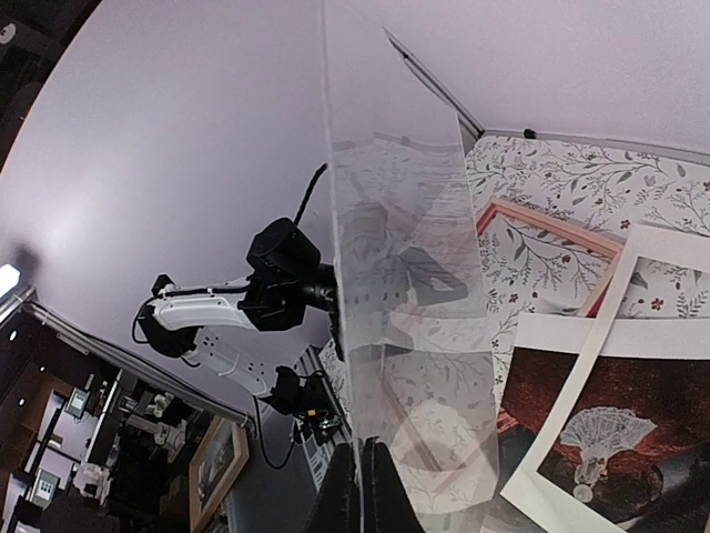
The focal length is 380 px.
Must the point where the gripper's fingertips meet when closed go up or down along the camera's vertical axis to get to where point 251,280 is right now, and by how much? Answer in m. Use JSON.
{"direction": "up", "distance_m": 0.031}

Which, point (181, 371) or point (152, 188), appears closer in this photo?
point (152, 188)

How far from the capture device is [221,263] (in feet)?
2.796

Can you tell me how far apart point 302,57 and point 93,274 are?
0.703 m

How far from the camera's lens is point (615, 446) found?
1.049 feet

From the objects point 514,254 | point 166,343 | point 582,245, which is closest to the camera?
point 582,245

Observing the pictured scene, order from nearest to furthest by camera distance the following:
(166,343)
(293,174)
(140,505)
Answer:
1. (166,343)
2. (293,174)
3. (140,505)

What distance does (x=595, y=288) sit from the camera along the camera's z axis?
1.449 feet

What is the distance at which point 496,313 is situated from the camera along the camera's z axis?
0.578 m

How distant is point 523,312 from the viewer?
21.15 inches

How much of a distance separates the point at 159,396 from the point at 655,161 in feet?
5.500

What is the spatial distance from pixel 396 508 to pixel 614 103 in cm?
65.1

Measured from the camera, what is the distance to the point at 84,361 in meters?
0.888

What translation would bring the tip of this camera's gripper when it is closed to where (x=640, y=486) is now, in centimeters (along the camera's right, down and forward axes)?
(29.5, 18.0, 17.7)

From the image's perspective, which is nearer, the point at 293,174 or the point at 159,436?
the point at 293,174

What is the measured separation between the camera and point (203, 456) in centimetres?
115.8

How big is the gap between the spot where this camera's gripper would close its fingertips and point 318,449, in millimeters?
722

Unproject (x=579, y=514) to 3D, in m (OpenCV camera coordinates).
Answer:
(0.247, 0.277, 0.305)

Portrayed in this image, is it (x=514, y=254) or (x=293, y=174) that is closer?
(x=514, y=254)

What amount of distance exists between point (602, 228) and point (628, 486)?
0.366 m

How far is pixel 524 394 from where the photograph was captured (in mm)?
442

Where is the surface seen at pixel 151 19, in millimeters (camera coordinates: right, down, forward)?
(-447, -531, 617)

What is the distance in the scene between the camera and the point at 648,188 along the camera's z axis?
0.444 metres

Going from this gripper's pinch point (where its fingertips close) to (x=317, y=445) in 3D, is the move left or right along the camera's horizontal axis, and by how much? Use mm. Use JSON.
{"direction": "left", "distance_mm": 85}

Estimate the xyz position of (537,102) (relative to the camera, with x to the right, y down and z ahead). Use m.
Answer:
(0.354, -0.317, 0.640)

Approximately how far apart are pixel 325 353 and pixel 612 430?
0.704m

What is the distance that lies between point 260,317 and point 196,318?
0.122 m
